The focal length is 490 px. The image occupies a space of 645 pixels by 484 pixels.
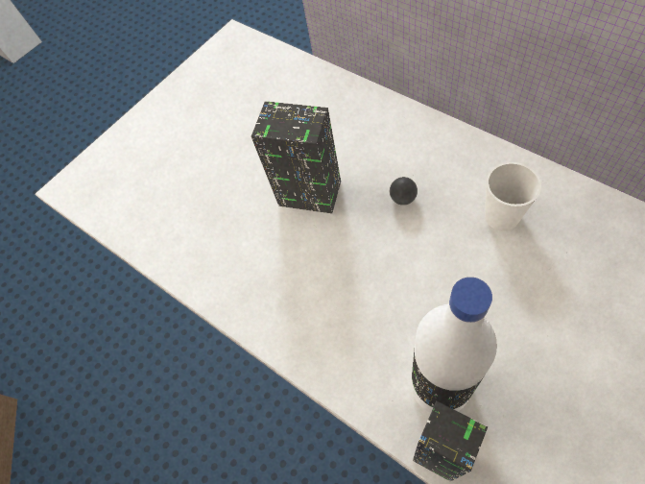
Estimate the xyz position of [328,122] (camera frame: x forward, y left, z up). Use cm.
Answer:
(65.9, -0.9, 16.0)

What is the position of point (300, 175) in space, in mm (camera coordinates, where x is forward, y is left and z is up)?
(689, 29, 93)

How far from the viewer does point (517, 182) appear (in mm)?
685

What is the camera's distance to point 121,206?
82.5cm

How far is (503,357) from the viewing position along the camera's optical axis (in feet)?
2.05

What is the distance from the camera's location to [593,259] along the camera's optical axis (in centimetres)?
66.9

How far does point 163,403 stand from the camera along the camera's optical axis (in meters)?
1.56

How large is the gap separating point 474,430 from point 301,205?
1.450 ft

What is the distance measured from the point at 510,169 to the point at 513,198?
0.188 ft

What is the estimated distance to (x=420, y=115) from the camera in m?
0.83

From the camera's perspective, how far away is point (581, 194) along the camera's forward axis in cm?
72.0

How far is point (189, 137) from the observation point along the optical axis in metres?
0.88

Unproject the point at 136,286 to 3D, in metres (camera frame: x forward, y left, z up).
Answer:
(1.772, 0.649, -0.156)

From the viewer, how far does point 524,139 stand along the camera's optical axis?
1068 millimetres
